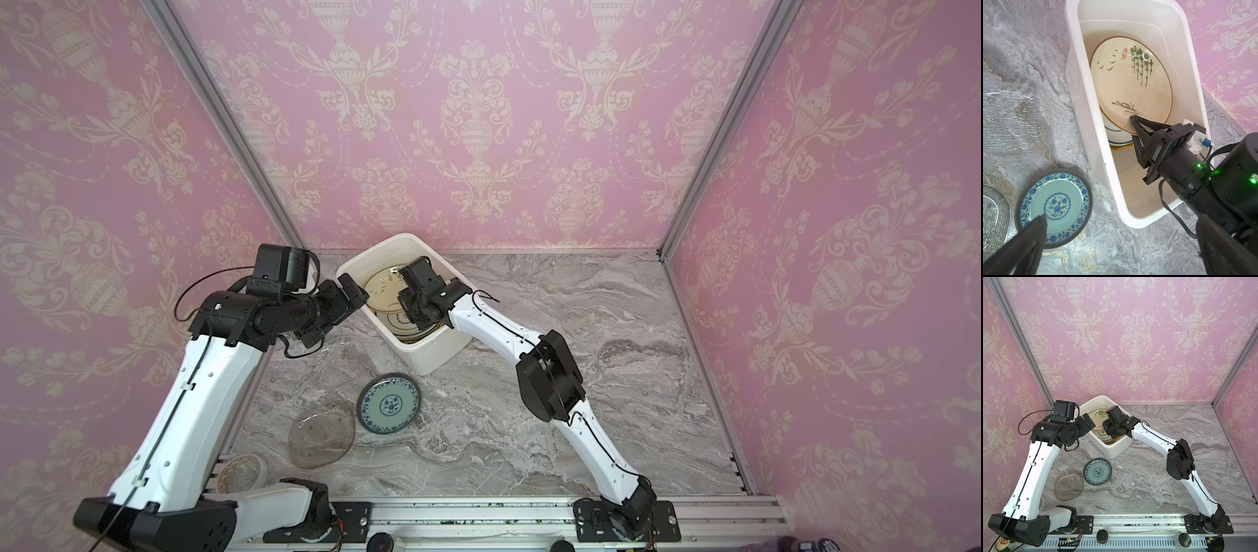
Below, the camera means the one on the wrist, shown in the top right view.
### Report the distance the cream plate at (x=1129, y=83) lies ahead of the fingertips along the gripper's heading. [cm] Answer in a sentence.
Projected onto the approach axis, the distance from the fingertips to the cream plate at (x=1129, y=83) comes to 26.0 centimeters.

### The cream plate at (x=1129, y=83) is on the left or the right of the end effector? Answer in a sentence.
Relative to the gripper, the cream plate at (x=1129, y=83) is on the right.

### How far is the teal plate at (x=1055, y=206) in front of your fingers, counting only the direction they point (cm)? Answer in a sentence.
To be level with the teal plate at (x=1055, y=206), the gripper must still advance 17.5 centimeters.

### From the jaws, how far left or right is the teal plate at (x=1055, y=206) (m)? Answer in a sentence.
The side offset from the fingertips to the teal plate at (x=1055, y=206) works out to 0.139 meters left.

